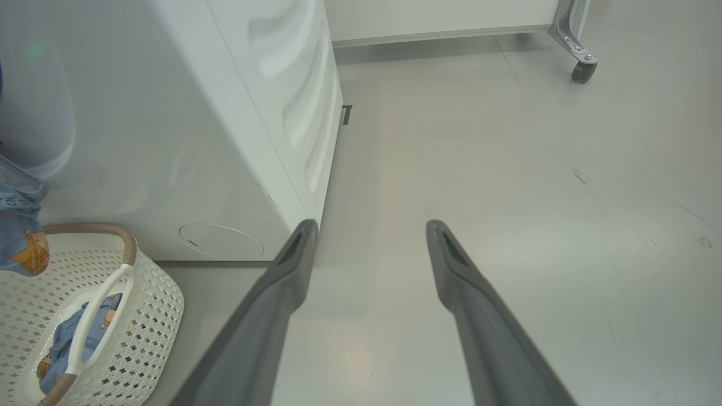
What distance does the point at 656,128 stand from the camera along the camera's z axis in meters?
0.564

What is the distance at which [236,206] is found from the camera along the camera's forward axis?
0.324 m

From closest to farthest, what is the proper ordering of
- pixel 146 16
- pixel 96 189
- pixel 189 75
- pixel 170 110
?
pixel 146 16
pixel 189 75
pixel 170 110
pixel 96 189

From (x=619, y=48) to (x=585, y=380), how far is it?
1.026 meters

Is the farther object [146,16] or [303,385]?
[303,385]

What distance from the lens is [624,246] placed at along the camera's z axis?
0.416 metres

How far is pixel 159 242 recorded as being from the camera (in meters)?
0.410

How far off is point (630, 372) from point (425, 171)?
0.436 meters

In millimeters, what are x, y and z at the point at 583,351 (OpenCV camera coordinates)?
(285, 161, 339)

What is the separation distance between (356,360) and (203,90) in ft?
1.146

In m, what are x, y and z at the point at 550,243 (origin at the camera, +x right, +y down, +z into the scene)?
(0.307, 0.030, 0.437)

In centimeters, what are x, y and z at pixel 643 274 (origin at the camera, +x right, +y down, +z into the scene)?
(41.5, 7.3, 38.4)

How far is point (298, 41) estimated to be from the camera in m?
0.404

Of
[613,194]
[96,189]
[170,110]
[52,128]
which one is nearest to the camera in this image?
[170,110]

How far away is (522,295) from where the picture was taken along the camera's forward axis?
1.290 ft

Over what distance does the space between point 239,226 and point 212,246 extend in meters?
0.086

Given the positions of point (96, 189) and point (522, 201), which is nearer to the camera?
point (96, 189)

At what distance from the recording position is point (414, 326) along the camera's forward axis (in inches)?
15.34

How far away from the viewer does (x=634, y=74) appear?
70.3 centimetres

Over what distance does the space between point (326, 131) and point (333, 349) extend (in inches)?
16.10

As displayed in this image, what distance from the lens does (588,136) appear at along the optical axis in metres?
0.576

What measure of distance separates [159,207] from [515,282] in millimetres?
492

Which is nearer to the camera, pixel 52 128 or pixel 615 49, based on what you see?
pixel 52 128
